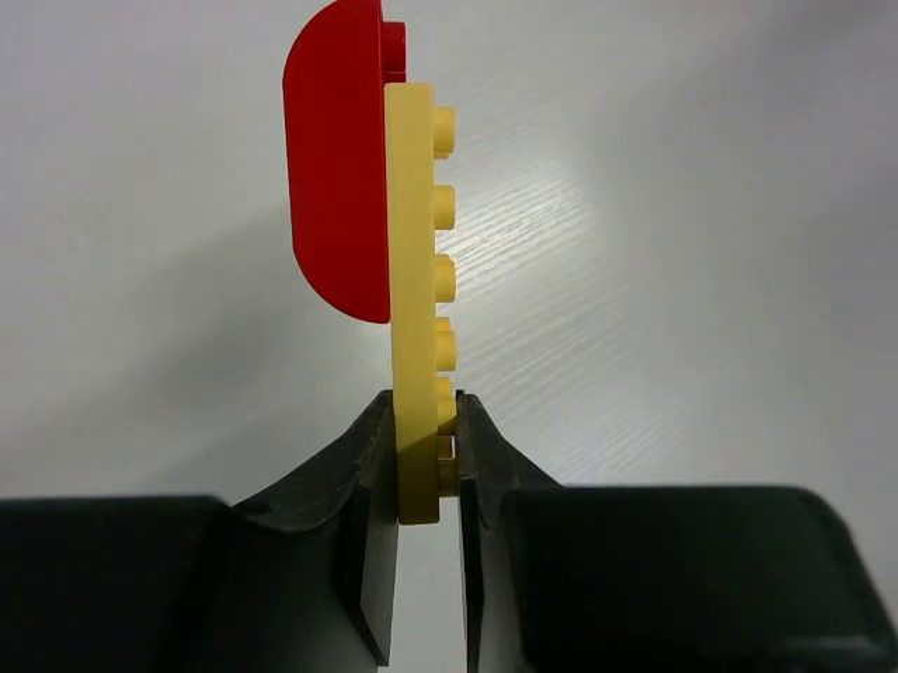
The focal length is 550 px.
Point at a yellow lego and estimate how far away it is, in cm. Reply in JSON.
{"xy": [418, 129], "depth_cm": 10.8}
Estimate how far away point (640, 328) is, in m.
0.283
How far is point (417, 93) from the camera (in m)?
0.107
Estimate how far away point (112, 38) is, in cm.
22.8
